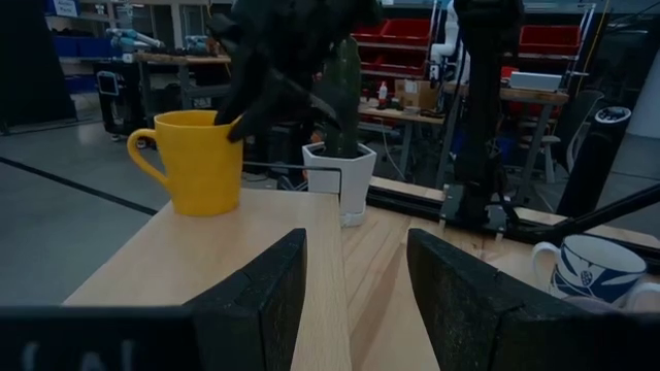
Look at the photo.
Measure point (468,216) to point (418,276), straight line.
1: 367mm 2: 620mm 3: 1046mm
2
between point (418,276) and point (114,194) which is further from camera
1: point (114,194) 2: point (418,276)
1
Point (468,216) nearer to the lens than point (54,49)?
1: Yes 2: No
1
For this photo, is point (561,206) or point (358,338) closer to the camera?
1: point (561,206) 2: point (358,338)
2
